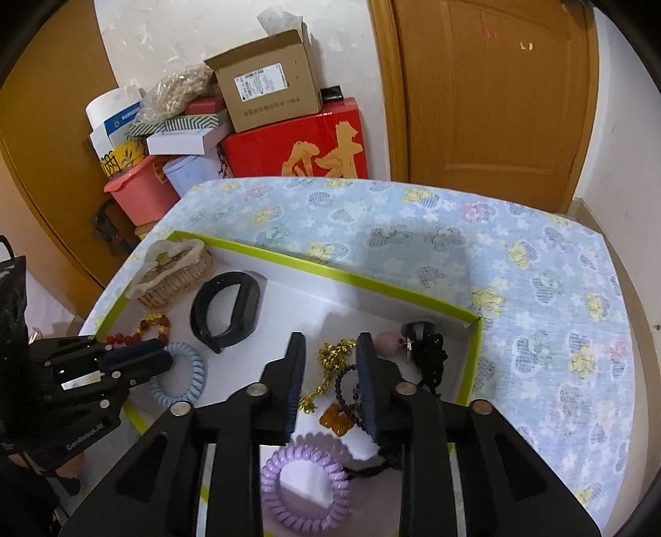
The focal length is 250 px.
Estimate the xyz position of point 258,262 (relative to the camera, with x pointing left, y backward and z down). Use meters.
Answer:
(0.054, -0.188, -0.011)

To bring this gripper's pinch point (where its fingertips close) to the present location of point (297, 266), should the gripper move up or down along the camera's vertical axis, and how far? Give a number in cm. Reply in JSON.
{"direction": "up", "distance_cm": 4.4}

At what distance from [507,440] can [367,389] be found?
2.09 inches

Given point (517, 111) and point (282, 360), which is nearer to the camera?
point (282, 360)

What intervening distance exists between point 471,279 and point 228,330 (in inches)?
6.92

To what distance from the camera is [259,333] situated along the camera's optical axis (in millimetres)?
171

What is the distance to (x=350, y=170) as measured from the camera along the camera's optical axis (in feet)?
2.299

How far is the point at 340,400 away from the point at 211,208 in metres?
0.287

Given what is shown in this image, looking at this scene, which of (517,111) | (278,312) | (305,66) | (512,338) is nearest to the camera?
(512,338)

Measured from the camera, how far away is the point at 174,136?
19.92 inches

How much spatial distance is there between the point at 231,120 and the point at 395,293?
0.696 m

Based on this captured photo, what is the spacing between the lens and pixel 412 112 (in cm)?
63.5

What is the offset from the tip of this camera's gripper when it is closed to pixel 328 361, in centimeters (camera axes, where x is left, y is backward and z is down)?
(0.2, -1.9, 1.4)

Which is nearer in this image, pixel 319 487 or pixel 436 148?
pixel 319 487

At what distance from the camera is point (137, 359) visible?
13.5 centimetres

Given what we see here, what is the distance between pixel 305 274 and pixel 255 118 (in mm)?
616

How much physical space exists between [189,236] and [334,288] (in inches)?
6.17

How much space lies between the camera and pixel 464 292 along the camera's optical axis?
162 millimetres

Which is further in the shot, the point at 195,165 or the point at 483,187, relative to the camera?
the point at 483,187

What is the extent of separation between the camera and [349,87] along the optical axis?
62.1 centimetres

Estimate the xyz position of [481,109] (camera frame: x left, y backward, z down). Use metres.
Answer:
(-0.487, -0.575, -0.538)

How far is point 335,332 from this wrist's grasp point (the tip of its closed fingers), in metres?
0.032

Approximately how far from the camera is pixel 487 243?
18.3cm

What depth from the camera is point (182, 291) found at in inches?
8.03

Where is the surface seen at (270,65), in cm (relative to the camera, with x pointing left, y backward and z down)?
(14.5, -45.3, -52.4)

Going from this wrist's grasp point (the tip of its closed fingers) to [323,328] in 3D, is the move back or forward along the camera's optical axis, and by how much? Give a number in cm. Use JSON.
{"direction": "forward", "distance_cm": 3.6}

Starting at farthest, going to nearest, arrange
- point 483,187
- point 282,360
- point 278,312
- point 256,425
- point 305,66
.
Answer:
point 483,187
point 305,66
point 278,312
point 282,360
point 256,425
